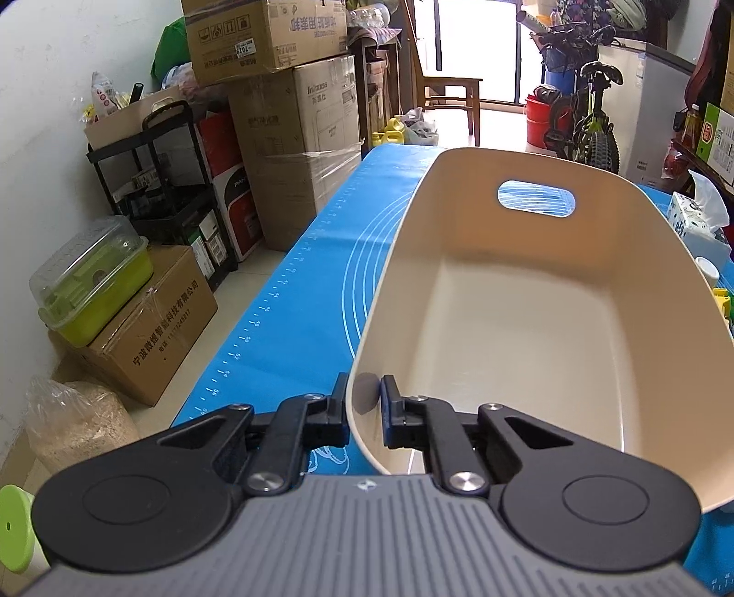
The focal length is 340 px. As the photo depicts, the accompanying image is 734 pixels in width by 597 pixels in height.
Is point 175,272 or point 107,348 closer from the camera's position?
point 107,348

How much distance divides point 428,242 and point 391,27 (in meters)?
1.761

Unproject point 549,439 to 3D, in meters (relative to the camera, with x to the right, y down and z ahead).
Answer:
(0.044, 0.034, 0.070)

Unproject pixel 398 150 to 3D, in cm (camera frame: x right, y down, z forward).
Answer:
(5.2, -27.6, 59.3)

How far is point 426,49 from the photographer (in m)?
2.327

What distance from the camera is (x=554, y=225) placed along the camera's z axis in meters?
0.295

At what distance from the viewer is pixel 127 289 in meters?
0.660

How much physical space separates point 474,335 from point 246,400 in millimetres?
188

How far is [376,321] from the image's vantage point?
140 mm

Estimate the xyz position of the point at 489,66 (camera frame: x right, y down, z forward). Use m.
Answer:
(1.030, -2.016, 2.346)

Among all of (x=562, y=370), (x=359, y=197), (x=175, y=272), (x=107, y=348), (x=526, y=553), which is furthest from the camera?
(x=175, y=272)

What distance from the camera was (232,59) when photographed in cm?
62.7

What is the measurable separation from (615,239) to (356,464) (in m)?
0.298

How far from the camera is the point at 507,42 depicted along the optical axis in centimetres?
212.9

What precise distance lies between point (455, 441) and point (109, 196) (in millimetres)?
1139

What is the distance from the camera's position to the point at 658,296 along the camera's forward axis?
7.64 inches

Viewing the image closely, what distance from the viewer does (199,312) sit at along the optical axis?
87.7 centimetres

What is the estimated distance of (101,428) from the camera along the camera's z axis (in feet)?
1.720

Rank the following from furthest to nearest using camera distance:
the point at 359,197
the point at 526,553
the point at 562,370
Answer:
the point at 359,197, the point at 562,370, the point at 526,553

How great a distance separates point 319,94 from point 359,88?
0.330m

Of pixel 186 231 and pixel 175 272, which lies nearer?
pixel 175 272

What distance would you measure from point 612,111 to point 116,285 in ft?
6.593

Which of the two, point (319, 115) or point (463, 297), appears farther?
point (319, 115)
